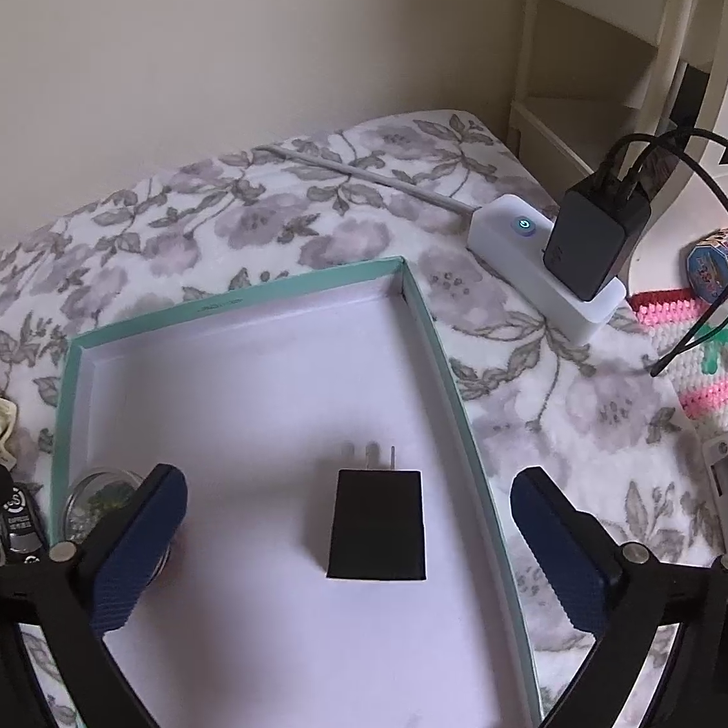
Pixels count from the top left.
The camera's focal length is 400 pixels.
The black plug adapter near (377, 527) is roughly 4 cm across.
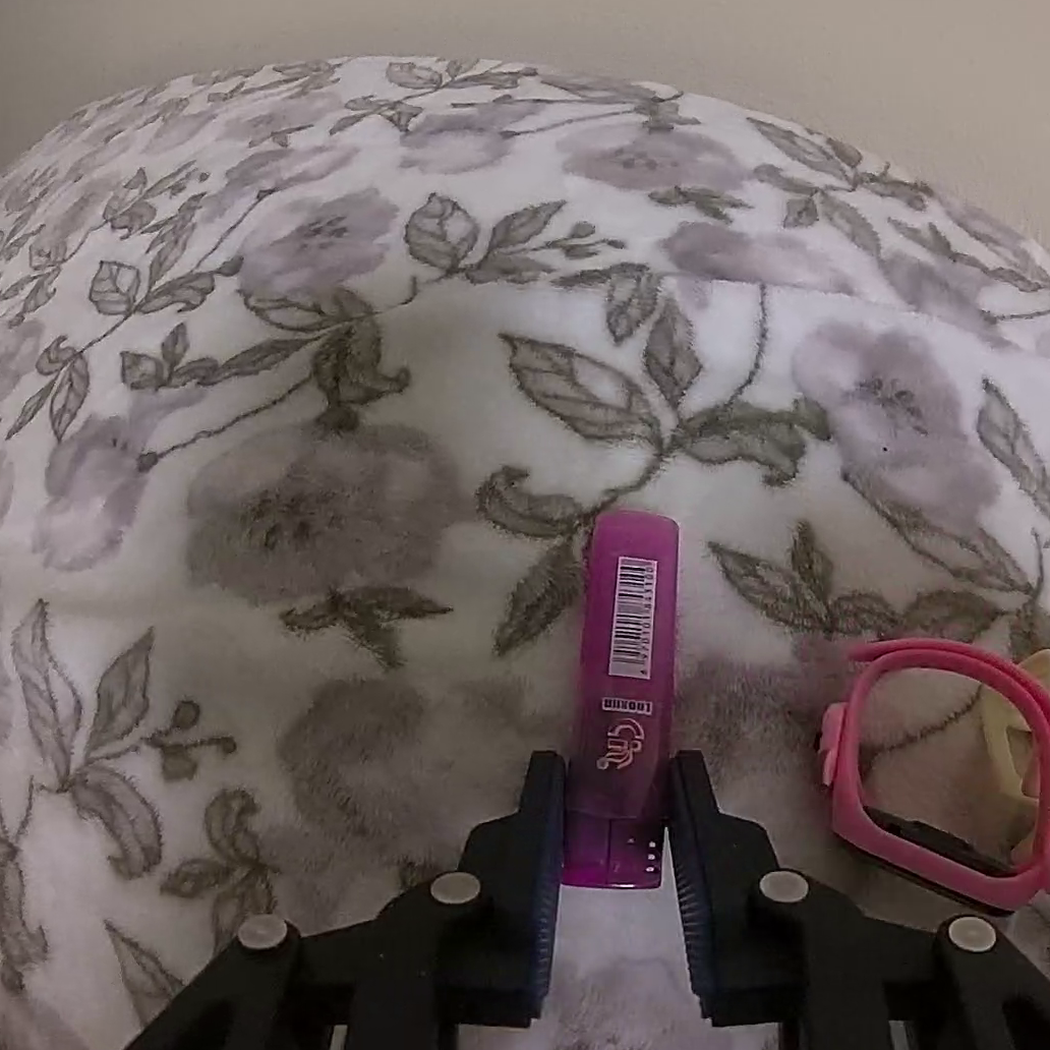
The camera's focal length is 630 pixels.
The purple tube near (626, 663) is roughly 2 cm across.
